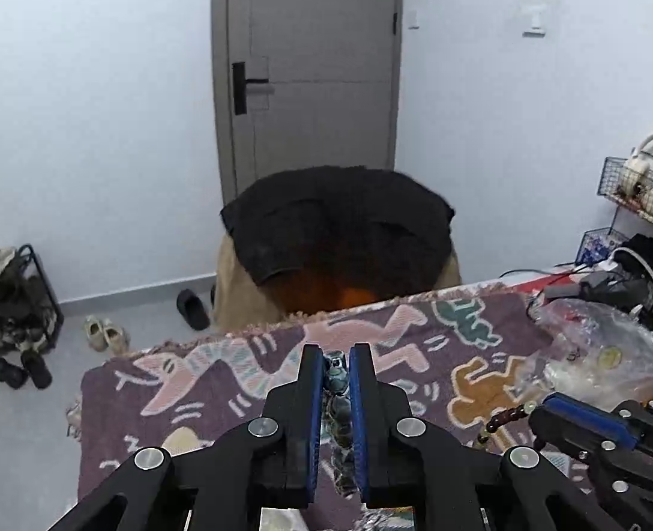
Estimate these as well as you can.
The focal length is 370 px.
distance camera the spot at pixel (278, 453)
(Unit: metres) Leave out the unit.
0.08
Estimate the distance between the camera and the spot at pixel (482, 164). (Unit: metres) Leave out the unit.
1.26
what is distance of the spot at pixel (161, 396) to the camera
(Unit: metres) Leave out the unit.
0.47
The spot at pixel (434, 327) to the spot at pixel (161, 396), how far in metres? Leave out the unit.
0.44
